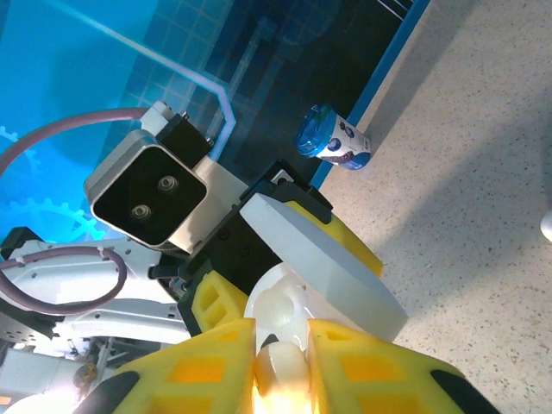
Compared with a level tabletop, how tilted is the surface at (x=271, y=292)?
21 deg.
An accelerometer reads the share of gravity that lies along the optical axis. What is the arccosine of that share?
69 deg.
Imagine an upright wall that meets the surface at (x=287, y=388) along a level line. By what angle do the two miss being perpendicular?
72 deg.
